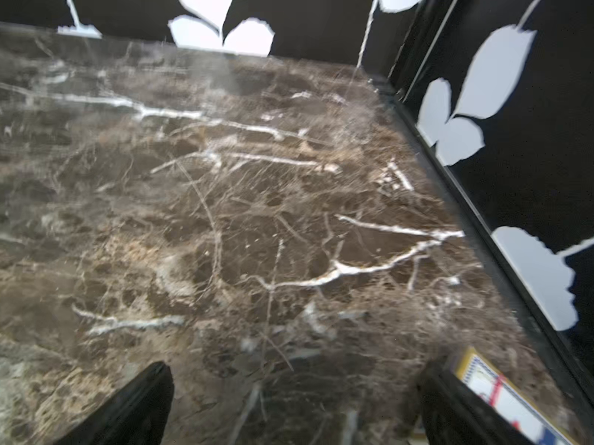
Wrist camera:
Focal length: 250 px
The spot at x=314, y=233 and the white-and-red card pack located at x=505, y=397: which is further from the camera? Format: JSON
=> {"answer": "spot at x=314, y=233"}
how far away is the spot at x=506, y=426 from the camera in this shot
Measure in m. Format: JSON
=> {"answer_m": 0.062}
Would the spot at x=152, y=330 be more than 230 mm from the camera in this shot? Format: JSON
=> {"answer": false}
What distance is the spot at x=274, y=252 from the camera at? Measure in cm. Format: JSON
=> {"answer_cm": 18.0}
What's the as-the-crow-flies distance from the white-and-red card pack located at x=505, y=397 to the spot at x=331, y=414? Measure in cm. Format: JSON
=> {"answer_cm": 9.2}
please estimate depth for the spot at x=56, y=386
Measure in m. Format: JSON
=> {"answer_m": 0.115}
